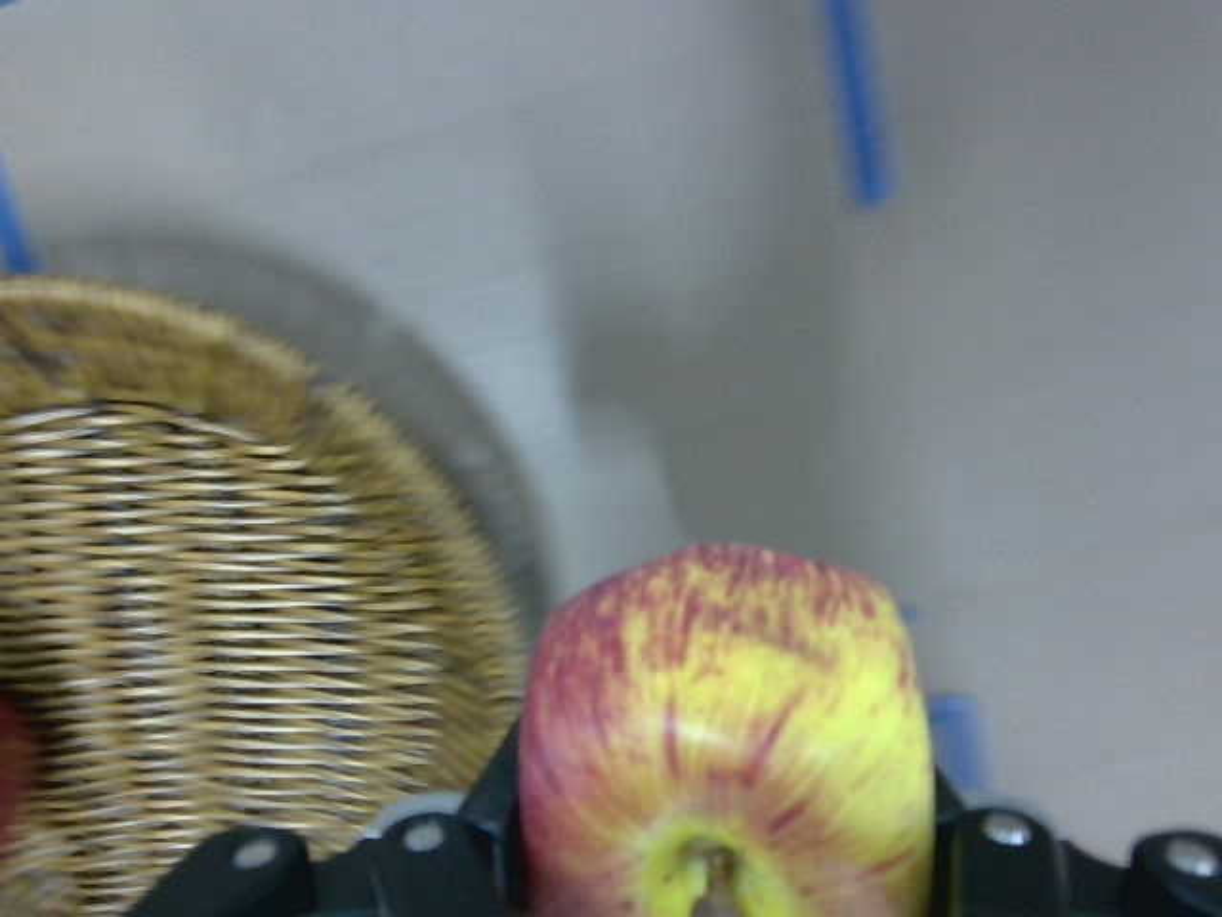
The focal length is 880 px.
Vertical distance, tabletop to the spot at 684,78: 0.0 centimetres
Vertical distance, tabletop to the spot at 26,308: 3.7 centimetres
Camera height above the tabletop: 25.7 centimetres
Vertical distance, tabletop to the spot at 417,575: 1.5 centimetres
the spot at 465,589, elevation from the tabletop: 1.8 centimetres
